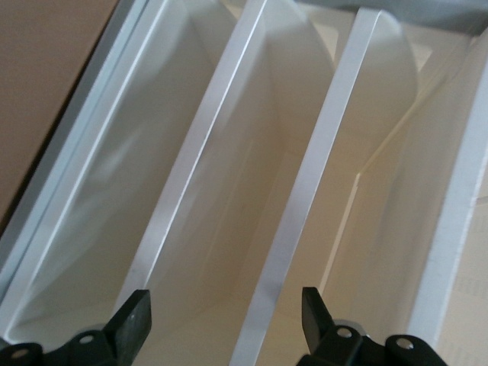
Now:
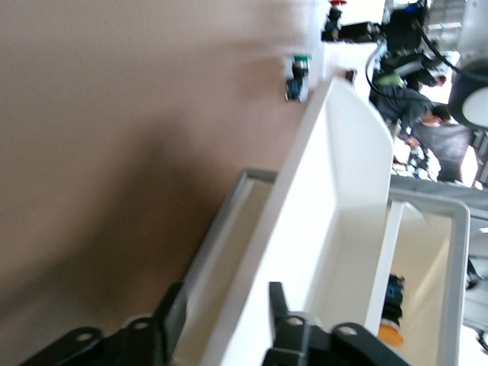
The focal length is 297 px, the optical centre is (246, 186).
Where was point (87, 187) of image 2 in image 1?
out of view
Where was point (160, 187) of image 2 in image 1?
out of view
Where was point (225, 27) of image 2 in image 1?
out of view
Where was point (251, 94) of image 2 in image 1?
out of view
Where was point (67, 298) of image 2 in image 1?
out of view
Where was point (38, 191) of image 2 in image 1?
out of view
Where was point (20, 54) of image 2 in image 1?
out of view
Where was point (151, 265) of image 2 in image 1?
out of view
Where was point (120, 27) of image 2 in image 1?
out of view
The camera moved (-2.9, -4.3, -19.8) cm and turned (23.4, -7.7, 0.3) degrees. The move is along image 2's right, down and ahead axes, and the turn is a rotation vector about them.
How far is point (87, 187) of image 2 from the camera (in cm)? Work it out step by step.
In image 1: out of view, so can't triangulate
Depth by eye ~ 23.9 cm
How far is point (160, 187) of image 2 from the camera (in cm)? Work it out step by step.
In image 1: out of view, so can't triangulate
Depth by eye ~ 31.3 cm
